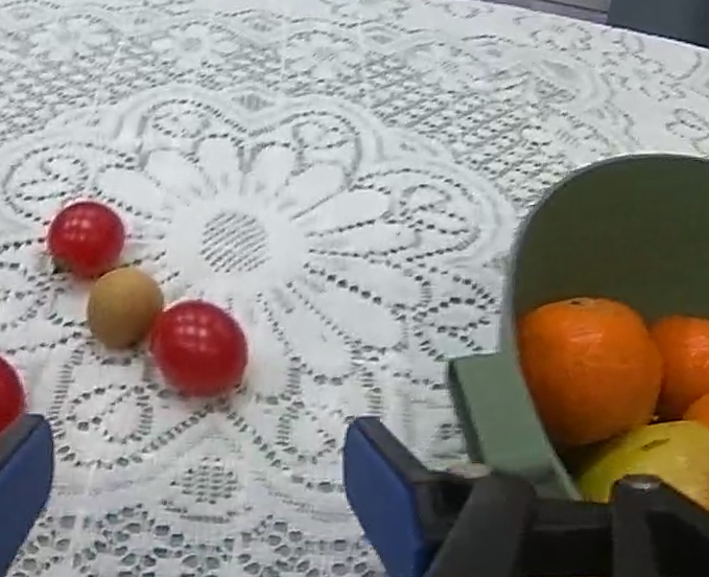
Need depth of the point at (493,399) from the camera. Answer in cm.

Around 16.7 cm

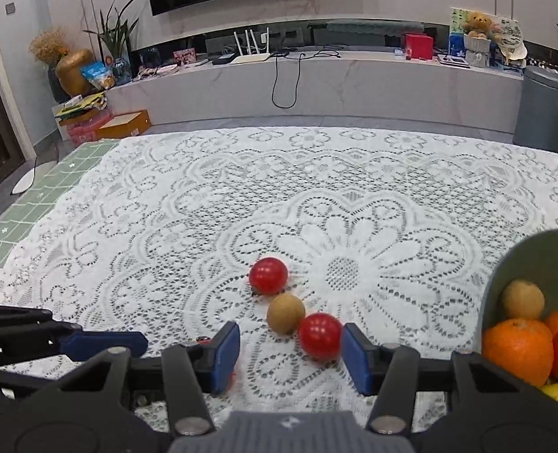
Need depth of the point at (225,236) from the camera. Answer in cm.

Around 32.4 cm

